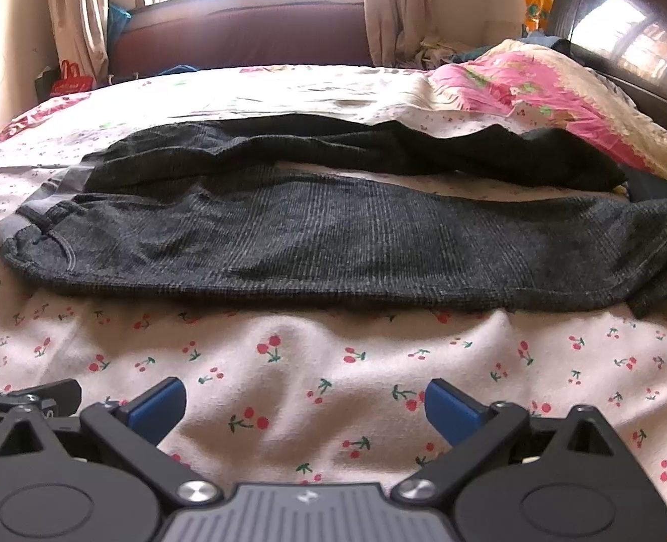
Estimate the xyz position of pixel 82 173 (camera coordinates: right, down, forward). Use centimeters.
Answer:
(-26.3, -10.9, 32.2)

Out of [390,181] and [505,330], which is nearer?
[505,330]

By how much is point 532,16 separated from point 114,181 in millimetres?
1714

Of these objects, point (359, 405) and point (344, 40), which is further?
point (344, 40)

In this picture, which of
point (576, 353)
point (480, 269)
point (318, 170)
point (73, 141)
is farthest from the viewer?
point (73, 141)

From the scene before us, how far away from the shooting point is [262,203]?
29.5 cm

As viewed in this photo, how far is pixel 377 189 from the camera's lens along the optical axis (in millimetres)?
325

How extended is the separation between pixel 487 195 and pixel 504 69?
58.3 cm

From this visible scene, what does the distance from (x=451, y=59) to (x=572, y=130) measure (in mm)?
1152

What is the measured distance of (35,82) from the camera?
5.430 ft

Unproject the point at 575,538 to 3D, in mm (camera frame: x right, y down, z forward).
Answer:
(38, 39, 37)

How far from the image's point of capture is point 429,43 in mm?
1711

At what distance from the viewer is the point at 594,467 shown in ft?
0.172

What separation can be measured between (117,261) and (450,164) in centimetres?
34.1

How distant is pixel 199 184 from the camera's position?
317 mm

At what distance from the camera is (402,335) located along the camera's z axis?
18.4 cm

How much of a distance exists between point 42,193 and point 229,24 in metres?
1.984

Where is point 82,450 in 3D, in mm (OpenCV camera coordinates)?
(-59, 42, 66)

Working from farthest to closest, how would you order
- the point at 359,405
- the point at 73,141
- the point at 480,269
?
the point at 73,141, the point at 480,269, the point at 359,405

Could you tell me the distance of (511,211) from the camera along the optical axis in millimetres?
313

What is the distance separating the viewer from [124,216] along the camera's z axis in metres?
0.269

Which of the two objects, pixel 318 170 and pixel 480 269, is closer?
pixel 480 269

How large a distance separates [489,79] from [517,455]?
0.849m
